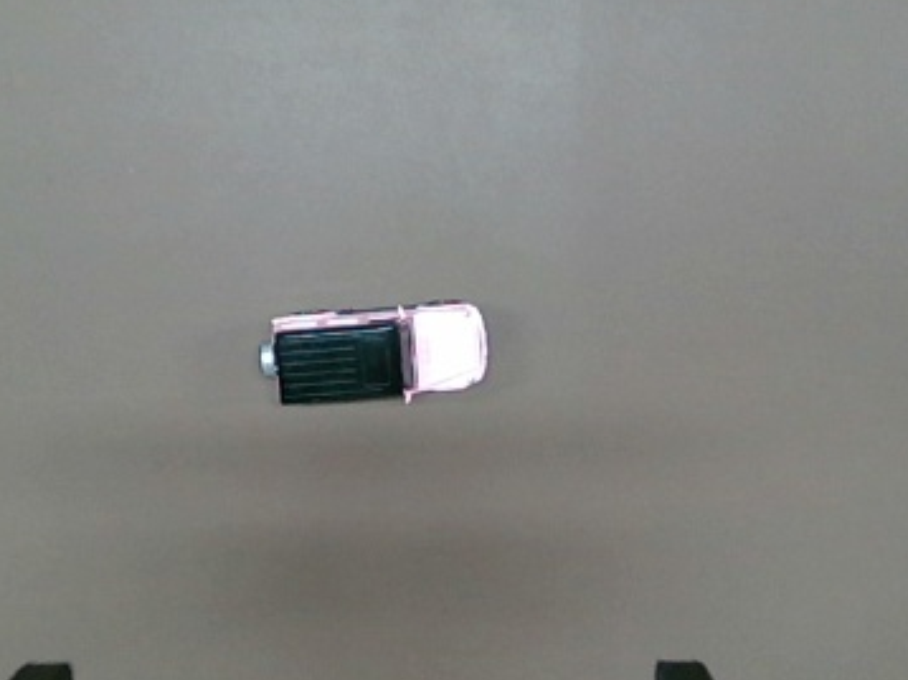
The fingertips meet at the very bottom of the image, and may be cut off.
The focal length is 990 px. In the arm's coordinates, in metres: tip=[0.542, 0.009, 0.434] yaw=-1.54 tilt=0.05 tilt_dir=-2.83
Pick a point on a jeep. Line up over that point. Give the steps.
Jeep: pixel (379, 356)
Where the gripper would land: (402, 319)
Error right in the image ≈ -0.014 m
Error up in the image ≈ -0.020 m
Image right, in the arm's axes = (cos(yaw), sin(yaw)) = (cos(-1.54), sin(-1.54)) = (0.031, -1.000)
Image up, in the arm's axes = (-sin(yaw), cos(yaw)) = (1.000, 0.031)
Move = error right × image right + error up × image up = -0.014 × (0.031, -1.000) + (-0.020) × (1.000, 0.031) = (-0.020, 0.013) m
Goal = tip + move = (0.542, 0.009) + (-0.020, 0.013) = (0.522, 0.022) m
Length of the move = √((-0.020)² + 0.013²) = 0.024 m
Lined up already (within 0.02 m)? 0.024 ≥ 0.02, so no
